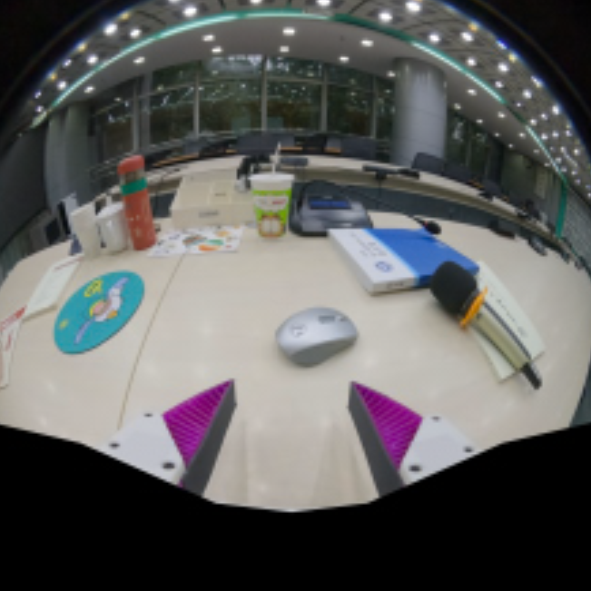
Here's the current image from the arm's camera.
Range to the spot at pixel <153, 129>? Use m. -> Maybe 3.280 m.
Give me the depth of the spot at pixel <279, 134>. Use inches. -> About 149.3 in from the camera.
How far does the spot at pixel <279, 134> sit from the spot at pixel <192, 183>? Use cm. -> Looks like 422.5 cm.
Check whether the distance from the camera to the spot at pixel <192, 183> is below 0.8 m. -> Yes
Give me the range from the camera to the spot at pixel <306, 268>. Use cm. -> Approximately 41.8 cm.
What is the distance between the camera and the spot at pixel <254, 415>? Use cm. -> 20.9 cm from the camera.
